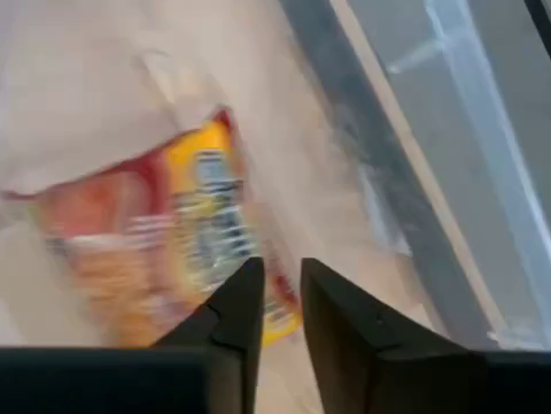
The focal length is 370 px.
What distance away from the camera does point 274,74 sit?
0.788 feet

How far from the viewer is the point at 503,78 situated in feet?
4.693

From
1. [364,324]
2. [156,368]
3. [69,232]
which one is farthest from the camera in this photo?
[69,232]

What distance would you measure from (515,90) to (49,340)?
1687mm

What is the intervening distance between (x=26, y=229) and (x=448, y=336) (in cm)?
28.1

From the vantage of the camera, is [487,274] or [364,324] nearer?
[364,324]

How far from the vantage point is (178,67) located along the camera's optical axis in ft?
0.728

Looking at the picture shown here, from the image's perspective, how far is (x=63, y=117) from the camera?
202mm

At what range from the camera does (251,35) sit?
237 mm

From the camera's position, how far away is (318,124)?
9.75 inches

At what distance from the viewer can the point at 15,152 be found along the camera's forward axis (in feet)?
0.636

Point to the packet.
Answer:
(156, 253)

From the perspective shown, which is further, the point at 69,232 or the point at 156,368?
the point at 69,232

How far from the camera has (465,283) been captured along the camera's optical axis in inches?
10.68

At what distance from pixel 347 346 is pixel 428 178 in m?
0.216

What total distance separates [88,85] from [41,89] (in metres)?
0.025

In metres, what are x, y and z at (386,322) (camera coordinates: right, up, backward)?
(0.020, -0.021, -0.069)

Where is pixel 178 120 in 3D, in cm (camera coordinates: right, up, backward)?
(-5.9, 5.2, -22.1)
